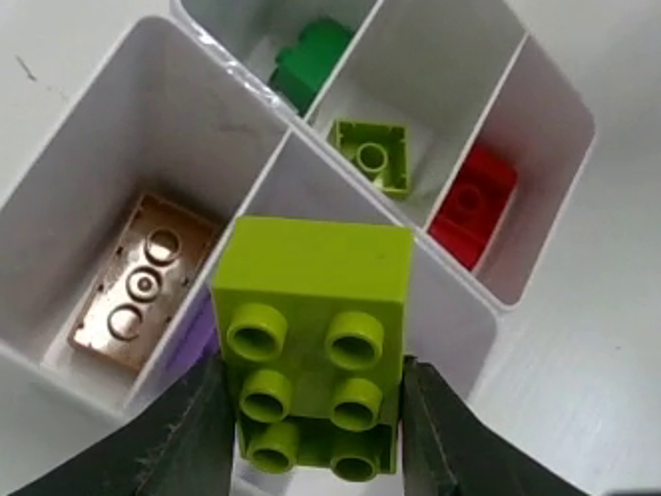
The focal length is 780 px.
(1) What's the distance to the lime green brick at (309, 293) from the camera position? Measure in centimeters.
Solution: 12.4
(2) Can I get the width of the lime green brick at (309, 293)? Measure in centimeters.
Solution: 3.1
